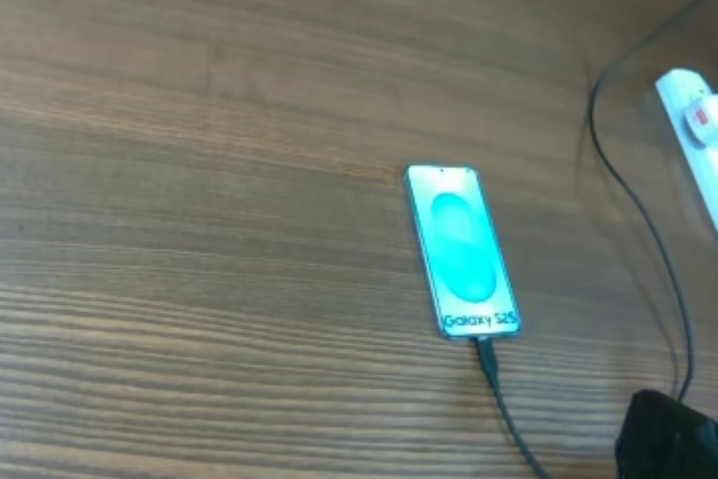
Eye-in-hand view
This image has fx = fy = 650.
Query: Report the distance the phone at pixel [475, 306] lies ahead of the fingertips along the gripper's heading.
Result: Roughly 0.331 m
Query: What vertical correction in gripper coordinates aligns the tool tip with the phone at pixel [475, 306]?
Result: Down by 0.216 m
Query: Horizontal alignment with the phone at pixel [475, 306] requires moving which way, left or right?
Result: Right
